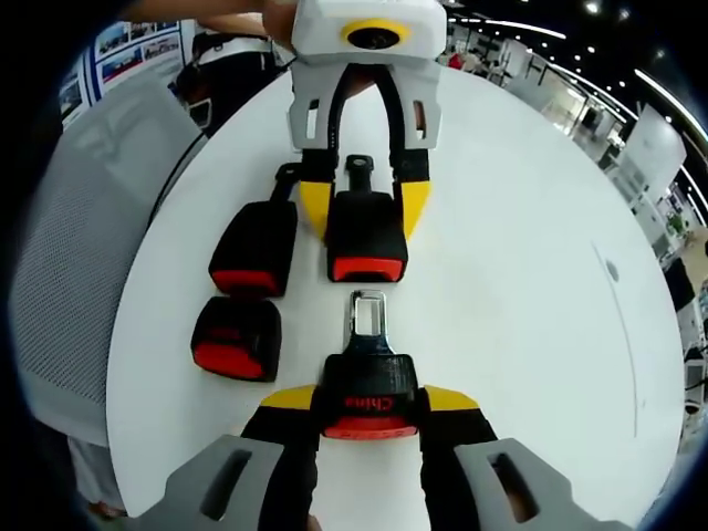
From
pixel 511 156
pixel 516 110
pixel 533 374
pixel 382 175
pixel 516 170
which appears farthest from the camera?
pixel 516 110

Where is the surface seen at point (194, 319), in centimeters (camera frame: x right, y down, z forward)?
(-12.5, 3.4, 14.1)

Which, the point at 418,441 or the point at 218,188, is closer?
the point at 418,441

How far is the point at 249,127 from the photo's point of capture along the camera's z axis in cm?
29.6

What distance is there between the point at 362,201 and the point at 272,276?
0.085 metres

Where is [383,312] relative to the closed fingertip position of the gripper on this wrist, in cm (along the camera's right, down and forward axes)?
(1.0, -3.7, 2.5)

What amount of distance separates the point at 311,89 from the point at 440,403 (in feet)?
0.609

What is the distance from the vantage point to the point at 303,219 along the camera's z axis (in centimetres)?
19.2

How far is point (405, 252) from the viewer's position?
146 millimetres

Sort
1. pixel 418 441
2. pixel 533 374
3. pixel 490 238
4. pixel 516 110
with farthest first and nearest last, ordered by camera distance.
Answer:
pixel 516 110 > pixel 490 238 > pixel 533 374 > pixel 418 441

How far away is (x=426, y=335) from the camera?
0.485 ft

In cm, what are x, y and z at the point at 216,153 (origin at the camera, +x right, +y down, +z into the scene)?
(-20.7, -17.2, 25.6)

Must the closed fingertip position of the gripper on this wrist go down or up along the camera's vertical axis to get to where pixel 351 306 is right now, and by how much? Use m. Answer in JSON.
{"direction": "up", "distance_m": 0.040}

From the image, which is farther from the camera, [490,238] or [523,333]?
[490,238]

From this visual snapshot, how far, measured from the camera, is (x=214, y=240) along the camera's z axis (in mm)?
178

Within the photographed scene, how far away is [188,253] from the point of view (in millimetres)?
169

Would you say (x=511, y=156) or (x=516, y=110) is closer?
(x=511, y=156)

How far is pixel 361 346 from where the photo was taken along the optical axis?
0.417 ft

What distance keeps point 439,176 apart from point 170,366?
0.314 m

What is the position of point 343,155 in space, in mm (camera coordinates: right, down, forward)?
(-21, -138, 249)

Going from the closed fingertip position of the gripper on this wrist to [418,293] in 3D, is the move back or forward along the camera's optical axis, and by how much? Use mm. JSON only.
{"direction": "forward", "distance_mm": 38}

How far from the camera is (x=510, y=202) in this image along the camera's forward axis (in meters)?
0.231

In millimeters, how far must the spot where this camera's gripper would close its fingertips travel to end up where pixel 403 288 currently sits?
70

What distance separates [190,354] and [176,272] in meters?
0.077

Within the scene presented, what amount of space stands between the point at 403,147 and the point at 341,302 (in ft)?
0.371

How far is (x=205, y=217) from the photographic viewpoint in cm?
19.1
